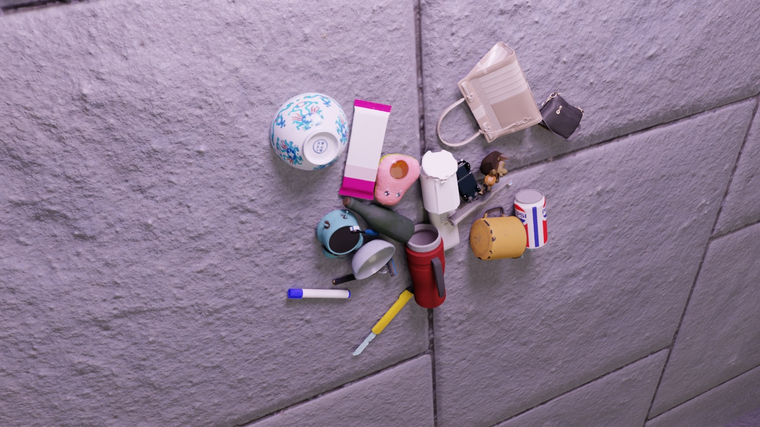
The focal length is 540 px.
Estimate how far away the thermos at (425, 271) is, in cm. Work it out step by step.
Edges: (420, 223), (435, 307)
True size across the view ≈ 19.1 cm
Size in pixels = √((435 − 420)² + (307 − 223)²) = 85 px
Distance from the camera = focal length × true size ÷ size in pixels = 540 × 19.1 ÷ 85 = 121.3 cm
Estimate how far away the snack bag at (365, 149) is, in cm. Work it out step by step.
Edges: (372, 102), (355, 197)
True size across the view ≈ 18.4 cm
Size in pixels = √((372 − 355)² + (197 − 102)²) = 97 px
Distance from the camera = focal length × true size ÷ size in pixels = 540 × 18.4 ÷ 97 = 102.4 cm
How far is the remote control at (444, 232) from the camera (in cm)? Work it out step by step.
Edges: (441, 213), (449, 249)
True size across the view ≈ 8.2 cm
Size in pixels = √((449 − 441)² + (249 − 213)²) = 37 px
Distance from the camera = focal length × true size ÷ size in pixels = 540 × 8.2 ÷ 37 = 119.7 cm
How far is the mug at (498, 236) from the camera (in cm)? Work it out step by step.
Edges: (469, 234), (526, 234)
True size across the view ≈ 13.3 cm
Size in pixels = 526 − 469 = 57 px
Distance from the camera = focal length × true size ÷ size in pixels = 540 × 13.3 ÷ 57 = 126.0 cm
